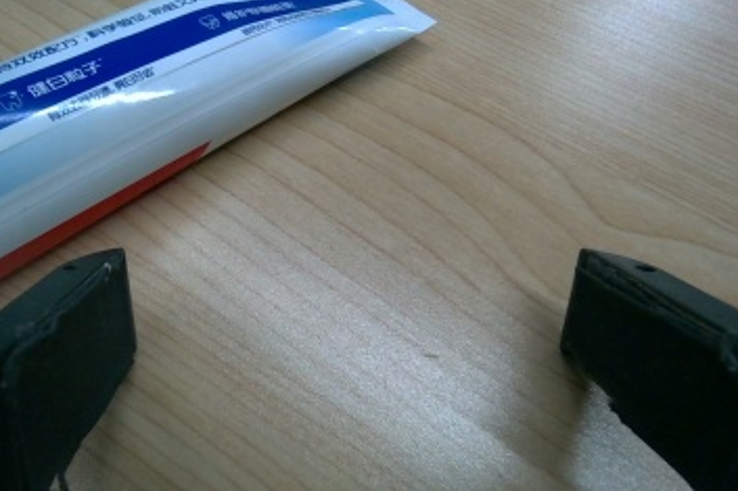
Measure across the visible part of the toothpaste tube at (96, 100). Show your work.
Physical size ≈ 3.7 cm
Edges: (59, 38), (147, 187)
Apparent size = sqrt((147 - 59)^2 + (187 - 38)^2) = 173 px
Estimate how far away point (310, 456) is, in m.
0.09
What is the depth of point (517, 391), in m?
0.09
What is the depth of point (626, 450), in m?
0.09
